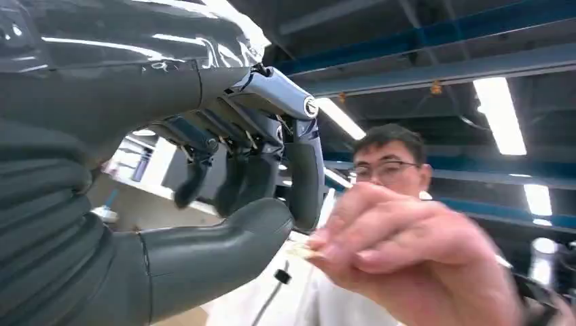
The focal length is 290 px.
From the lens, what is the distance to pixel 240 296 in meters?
0.451

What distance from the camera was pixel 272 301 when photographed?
495 mm

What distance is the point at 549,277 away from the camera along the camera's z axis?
52.97 inches
